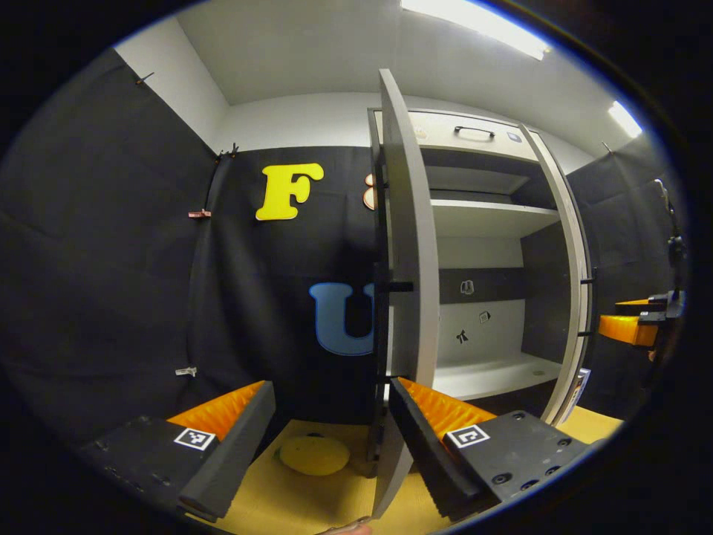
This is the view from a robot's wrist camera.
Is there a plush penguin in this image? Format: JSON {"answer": false}
